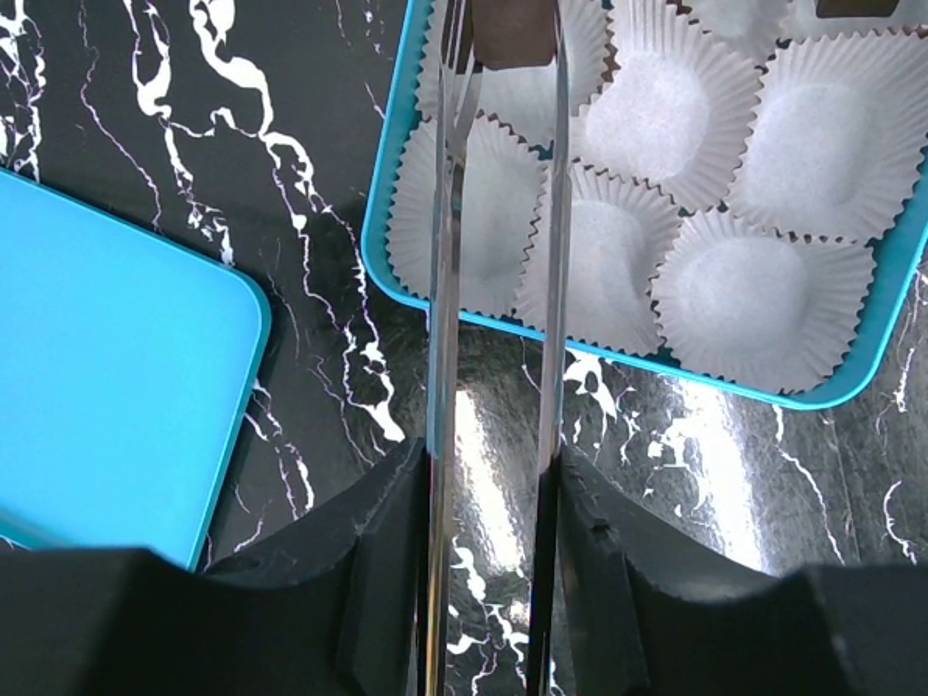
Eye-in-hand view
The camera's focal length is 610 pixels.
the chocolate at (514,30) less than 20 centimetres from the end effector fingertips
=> yes
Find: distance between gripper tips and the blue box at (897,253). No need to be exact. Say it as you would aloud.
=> sixteen centimetres
